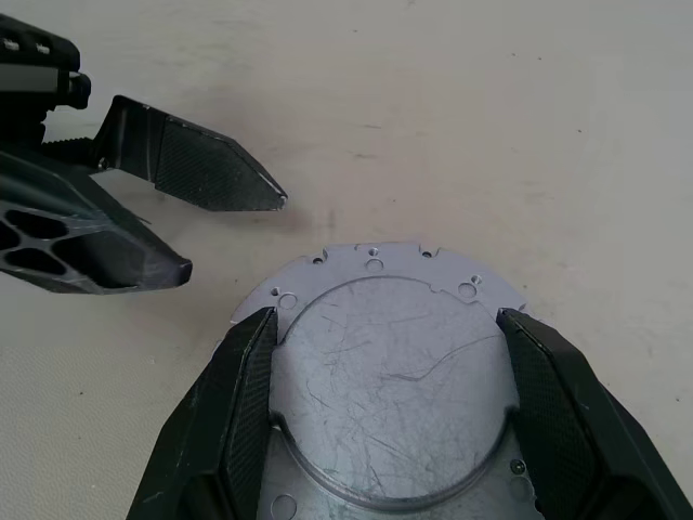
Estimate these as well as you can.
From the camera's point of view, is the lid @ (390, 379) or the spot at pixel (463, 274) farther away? spot at pixel (463, 274)
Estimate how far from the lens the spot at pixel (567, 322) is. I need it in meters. 0.138
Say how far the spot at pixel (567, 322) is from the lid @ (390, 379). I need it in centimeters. 7.7
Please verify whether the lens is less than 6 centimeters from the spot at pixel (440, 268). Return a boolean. False
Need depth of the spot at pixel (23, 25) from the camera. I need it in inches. 5.2
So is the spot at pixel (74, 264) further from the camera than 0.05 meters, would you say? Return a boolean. True
